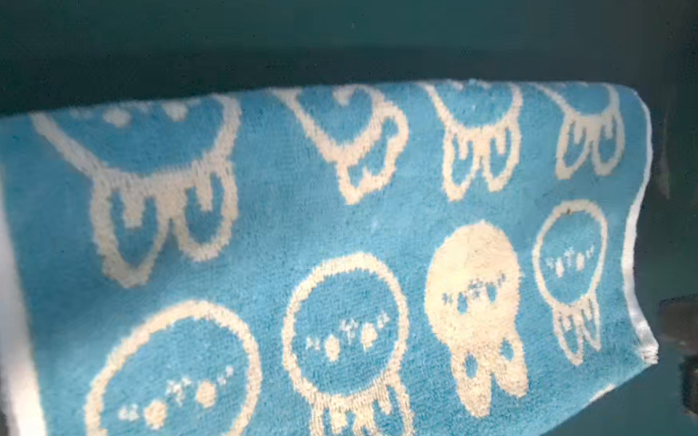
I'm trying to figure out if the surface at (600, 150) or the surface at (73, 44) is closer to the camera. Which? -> The surface at (73, 44).
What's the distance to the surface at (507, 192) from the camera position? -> 8.1 inches.
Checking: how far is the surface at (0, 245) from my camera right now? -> 4.2 inches.
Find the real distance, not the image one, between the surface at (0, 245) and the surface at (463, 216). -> 5.7 inches.
